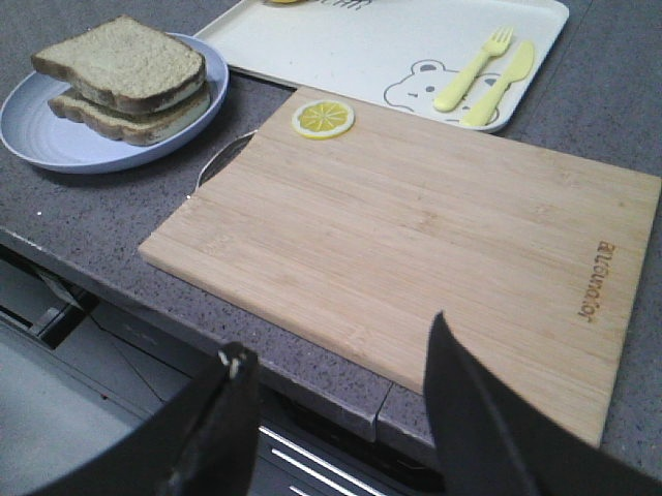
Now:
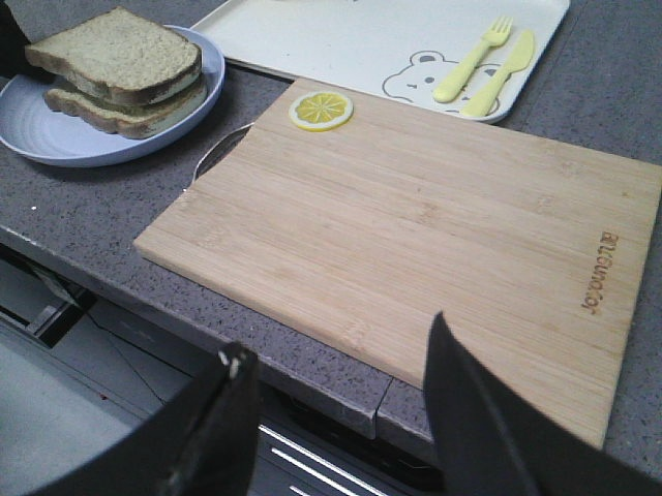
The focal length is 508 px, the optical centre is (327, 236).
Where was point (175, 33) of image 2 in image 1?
[179, 41]
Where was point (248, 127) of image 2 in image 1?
[251, 135]
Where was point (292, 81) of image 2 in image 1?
[294, 89]
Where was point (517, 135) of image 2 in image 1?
[516, 145]
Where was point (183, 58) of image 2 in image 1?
[187, 67]
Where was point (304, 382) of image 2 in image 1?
[306, 387]
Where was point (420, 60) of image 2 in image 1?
[421, 69]
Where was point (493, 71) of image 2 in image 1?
[493, 81]
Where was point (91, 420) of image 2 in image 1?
[91, 421]
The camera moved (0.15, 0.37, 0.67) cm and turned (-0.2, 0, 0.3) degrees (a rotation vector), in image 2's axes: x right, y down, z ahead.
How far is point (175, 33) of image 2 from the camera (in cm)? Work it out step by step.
Match in image 1: (179, 41)
Lens distortion: small
Without the rotation = (179, 41) rotated by (0.2, 0, -0.3) degrees = (178, 40)
Disparity in y = 40 - 33 = 7 px, too small to triangulate
Depth ≈ 51.5 cm
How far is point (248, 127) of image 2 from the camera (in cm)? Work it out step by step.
Match in image 1: (251, 135)
Lens distortion: small
Without the rotation = (251, 135) rotated by (0.2, 0, -0.3) degrees = (250, 134)
Disparity in y = 134 - 127 = 7 px, too small to triangulate
Depth ≈ 47.4 cm
